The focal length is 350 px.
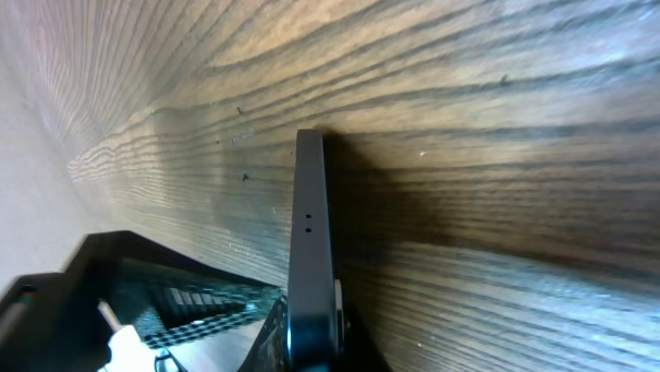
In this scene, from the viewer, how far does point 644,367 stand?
0.075 meters

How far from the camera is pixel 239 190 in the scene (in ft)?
0.582

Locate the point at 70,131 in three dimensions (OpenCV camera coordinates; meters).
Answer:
(-0.349, -0.073, 0.470)

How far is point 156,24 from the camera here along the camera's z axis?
0.166m

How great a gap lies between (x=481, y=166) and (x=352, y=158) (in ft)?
0.133

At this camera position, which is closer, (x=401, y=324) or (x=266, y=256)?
(x=401, y=324)

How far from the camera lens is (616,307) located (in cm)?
7.4

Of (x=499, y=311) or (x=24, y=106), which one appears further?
(x=24, y=106)

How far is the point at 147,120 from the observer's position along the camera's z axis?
231mm

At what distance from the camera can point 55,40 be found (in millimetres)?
321

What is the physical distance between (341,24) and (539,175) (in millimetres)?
61

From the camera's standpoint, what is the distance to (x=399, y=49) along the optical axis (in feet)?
0.278

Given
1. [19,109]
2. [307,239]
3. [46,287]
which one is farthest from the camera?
[19,109]

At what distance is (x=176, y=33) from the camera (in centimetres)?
15.6

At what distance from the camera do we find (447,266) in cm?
10.2

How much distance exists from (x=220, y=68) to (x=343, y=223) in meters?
0.080

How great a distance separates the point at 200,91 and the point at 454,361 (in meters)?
0.150

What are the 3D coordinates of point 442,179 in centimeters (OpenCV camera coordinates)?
(2.9, -0.2, 9.1)

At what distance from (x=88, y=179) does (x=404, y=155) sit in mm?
586

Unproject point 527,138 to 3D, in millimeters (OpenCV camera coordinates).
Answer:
(41, -10, 73)

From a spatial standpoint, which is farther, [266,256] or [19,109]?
[19,109]

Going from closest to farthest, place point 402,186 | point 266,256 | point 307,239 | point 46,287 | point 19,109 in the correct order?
point 307,239 → point 402,186 → point 46,287 → point 266,256 → point 19,109

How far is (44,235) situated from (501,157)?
893mm
